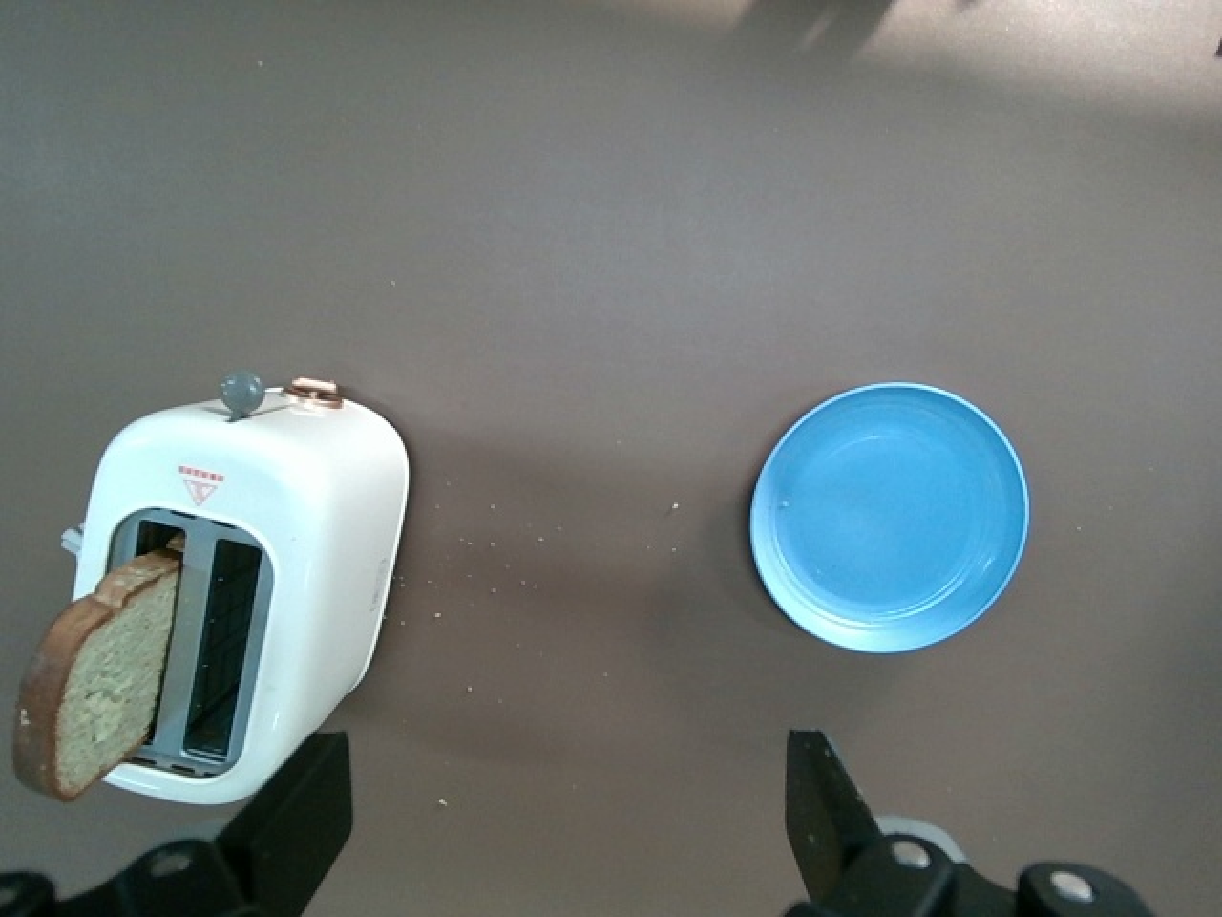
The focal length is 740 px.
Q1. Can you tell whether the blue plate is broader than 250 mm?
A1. No.

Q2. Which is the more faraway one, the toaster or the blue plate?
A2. The blue plate.

